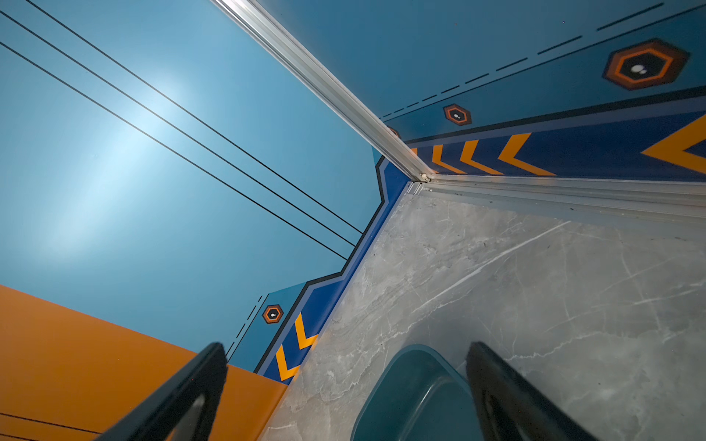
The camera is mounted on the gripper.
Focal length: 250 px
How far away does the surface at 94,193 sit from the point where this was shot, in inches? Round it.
17

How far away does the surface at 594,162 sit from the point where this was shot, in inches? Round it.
12

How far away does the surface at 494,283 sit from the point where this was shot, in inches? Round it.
12

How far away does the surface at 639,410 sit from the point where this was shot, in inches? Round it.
7

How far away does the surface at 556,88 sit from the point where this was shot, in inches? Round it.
10

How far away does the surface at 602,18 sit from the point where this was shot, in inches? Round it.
7

